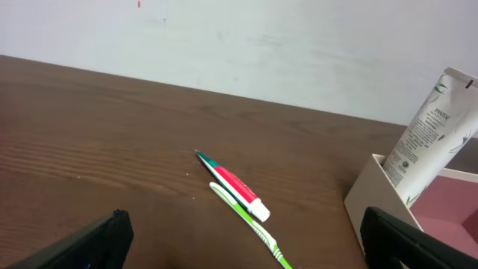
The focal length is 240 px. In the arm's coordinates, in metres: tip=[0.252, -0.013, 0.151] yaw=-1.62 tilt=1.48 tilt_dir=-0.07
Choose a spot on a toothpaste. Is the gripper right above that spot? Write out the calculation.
Toothpaste: pixel (442, 128)
Where the gripper would land: below the image
Error right in the image ≈ 0.213 m
Error up in the image ≈ 0.152 m
Image right, in the arm's axes = (cos(yaw), sin(yaw)) = (cos(-1.62), sin(-1.62)) = (-0.049, -0.999)
Image up, in the arm's axes = (-sin(yaw), cos(yaw)) = (0.999, -0.049)
Move = error right × image right + error up × image up = 0.213 × (-0.049, -0.999) + 0.152 × (0.999, -0.049) = (0.141, -0.220) m
Goal = tip + move = (0.252, -0.013) + (0.141, -0.220) = (0.393, -0.233) m
Length of the move = √(0.141² + (-0.220)²) = 0.261 m
Lined up (within 0.02 m)? 0.261 ≥ 0.02, so no
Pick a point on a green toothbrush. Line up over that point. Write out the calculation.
Green toothbrush: pixel (269, 241)
Where the gripper would land: below the image
Error right in the image ≈ 0.068 m
Error up in the image ≈ 0.106 m
Image right, in the arm's axes = (cos(yaw), sin(yaw)) = (cos(-1.62), sin(-1.62)) = (-0.049, -0.999)
Image up, in the arm's axes = (-sin(yaw), cos(yaw)) = (0.999, -0.049)
Move = error right × image right + error up × image up = 0.068 × (-0.049, -0.999) + 0.106 × (0.999, -0.049) = (0.103, -0.073) m
Goal = tip + move = (0.252, -0.013) + (0.103, -0.073) = (0.355, -0.086) m
Length of the move = √(0.103² + (-0.073)²) = 0.126 m
Lined up before the move (within 0.02 m)? 0.126 ≥ 0.02, so no
